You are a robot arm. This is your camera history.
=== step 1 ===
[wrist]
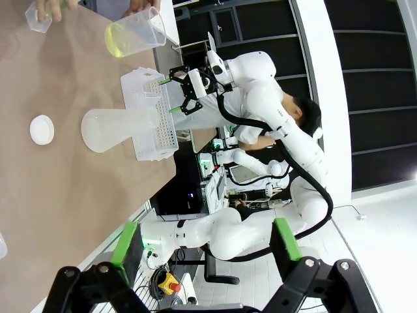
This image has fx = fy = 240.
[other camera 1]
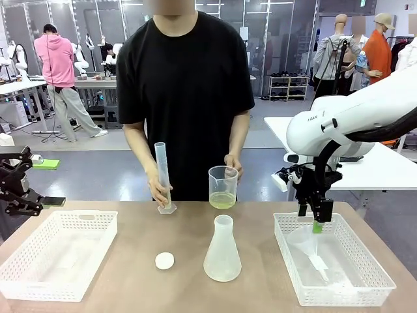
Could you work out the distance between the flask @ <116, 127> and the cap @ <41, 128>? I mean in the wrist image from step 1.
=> approx 0.167 meters
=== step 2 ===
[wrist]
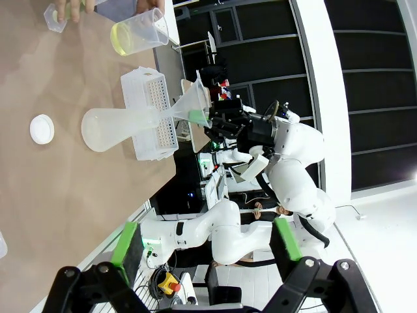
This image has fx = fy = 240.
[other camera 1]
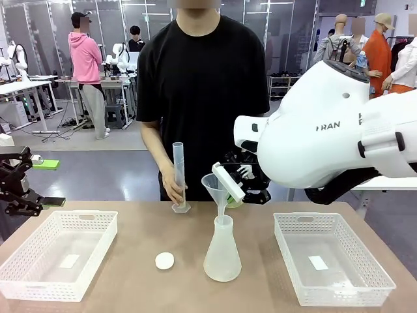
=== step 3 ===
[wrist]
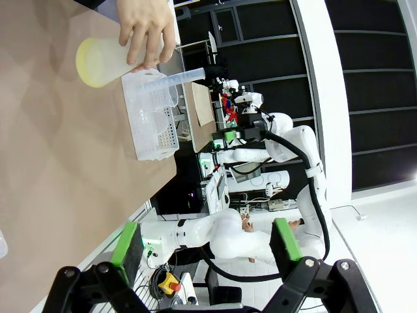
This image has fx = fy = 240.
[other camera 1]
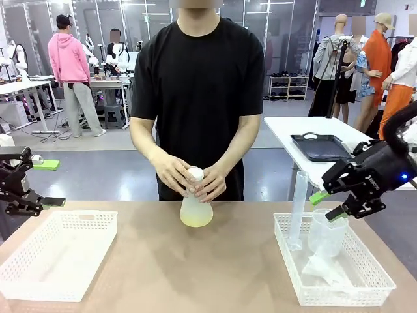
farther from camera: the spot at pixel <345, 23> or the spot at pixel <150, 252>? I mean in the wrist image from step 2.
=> The more distant is the spot at pixel <345, 23>.
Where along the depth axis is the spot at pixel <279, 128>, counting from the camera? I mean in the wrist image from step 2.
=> The camera is 0.475 meters from the spot at pixel <279, 128>.
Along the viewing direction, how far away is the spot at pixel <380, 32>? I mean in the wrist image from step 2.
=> The spot at pixel <380, 32> sits about 3.485 meters away.
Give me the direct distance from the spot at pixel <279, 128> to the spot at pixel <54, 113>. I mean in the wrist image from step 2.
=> I get 0.459 meters.
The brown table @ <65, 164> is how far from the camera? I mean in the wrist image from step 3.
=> 0.406 meters or so.
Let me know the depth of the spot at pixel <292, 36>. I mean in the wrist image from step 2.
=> It's about 4.082 meters away.
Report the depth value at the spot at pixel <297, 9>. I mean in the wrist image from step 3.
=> It's about 3.785 meters away.
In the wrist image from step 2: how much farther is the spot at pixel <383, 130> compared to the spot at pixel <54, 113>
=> Estimated 3.693 meters.
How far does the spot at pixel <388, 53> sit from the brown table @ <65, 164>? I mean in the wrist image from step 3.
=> Somewhere around 5.724 meters.
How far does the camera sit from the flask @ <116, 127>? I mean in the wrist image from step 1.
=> It's roughly 0.475 meters from the lens.
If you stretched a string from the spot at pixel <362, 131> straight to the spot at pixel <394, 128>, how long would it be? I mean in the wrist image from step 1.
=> It comes to 0.891 meters.
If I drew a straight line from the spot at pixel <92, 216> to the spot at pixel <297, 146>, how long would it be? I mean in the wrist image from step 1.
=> Somewhere around 0.537 meters.
